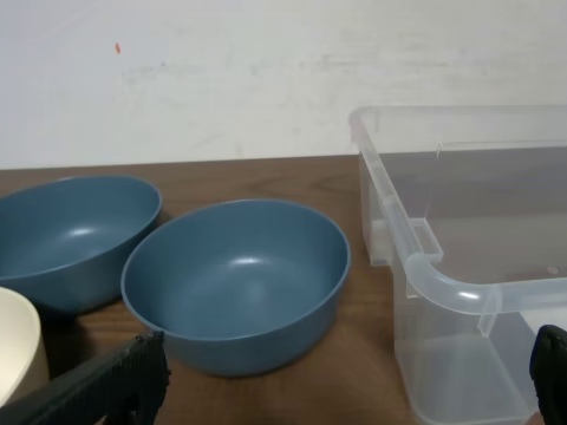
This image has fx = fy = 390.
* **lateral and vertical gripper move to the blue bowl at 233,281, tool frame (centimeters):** 9.7 to the left and 13.4 down
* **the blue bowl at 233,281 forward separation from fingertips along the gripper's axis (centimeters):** 21.1
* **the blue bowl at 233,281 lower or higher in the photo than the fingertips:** higher
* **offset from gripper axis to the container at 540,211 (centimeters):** 23.1 to the right and 12.2 down
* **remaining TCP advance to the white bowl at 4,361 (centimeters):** 11.9
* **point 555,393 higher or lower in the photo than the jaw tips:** lower
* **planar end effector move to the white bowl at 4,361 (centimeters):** 23.2 to the left and 13.5 down
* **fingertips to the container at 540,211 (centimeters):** 42.1
